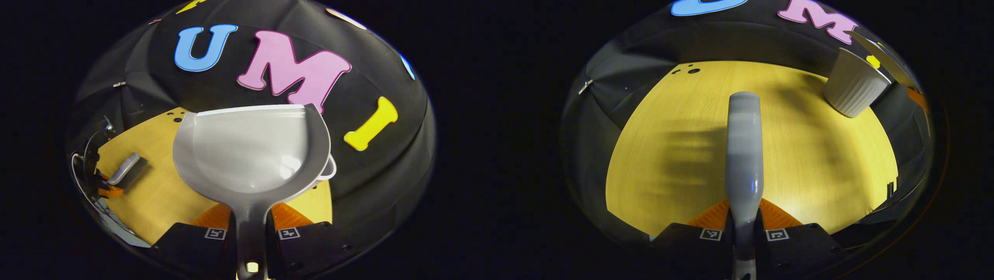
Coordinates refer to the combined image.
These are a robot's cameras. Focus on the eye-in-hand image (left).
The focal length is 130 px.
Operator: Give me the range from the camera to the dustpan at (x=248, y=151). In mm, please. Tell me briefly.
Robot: 148 millimetres, roughly.
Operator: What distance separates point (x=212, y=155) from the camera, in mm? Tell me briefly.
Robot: About 149 millimetres from the camera.
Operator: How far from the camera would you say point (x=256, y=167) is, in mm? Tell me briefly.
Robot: Roughly 141 millimetres from the viewpoint.
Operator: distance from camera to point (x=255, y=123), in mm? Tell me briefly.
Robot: 158 millimetres or so.
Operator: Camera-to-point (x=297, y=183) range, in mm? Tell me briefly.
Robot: 117 millimetres or so.
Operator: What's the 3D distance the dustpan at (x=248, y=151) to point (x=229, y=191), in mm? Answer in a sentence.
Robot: That's roughly 58 millimetres.
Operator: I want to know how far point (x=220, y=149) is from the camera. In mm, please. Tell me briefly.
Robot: 151 millimetres or so.
